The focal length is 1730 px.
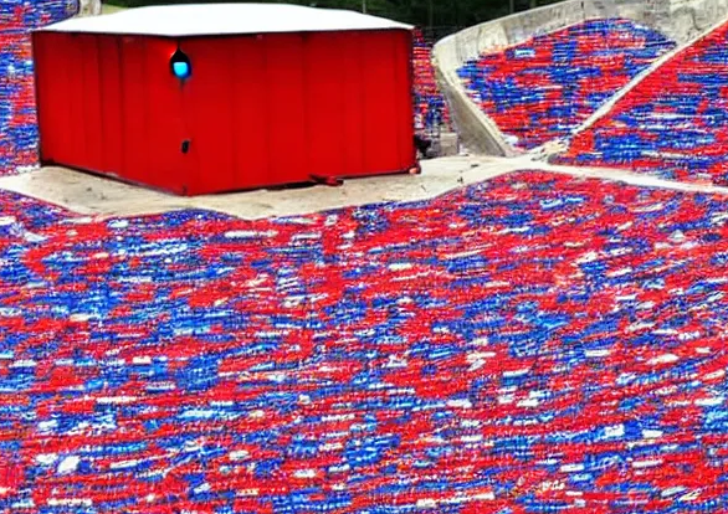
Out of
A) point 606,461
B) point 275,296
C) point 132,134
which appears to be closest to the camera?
point 606,461

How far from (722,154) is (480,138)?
6828 mm

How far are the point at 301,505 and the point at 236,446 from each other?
7.80 feet

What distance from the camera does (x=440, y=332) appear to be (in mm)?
26368

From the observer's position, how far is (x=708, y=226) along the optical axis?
32323mm

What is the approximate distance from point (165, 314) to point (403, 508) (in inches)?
360

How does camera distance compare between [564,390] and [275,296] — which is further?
[275,296]

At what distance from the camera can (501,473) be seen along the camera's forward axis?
66.7ft

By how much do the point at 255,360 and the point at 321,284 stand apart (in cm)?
431

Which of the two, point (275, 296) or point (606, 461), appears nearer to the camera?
point (606, 461)

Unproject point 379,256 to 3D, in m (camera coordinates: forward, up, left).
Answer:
(31.23, 0.01, -0.28)

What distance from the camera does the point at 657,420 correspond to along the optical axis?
2211 centimetres

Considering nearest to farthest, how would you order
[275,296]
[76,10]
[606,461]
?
[606,461]
[275,296]
[76,10]

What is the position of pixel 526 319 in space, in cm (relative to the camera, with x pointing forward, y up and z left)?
(2685, -98, -252)

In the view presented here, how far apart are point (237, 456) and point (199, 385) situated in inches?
120

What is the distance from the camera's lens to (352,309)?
91.0ft

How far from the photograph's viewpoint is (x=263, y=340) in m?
26.2

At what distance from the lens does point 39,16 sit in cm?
5086

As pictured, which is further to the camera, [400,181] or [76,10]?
[76,10]

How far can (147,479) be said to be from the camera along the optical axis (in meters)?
20.7

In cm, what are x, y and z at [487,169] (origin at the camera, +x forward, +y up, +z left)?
(3932, 199, -281)

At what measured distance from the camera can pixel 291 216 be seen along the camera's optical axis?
112 feet

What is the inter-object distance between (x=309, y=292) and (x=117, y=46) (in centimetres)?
1137
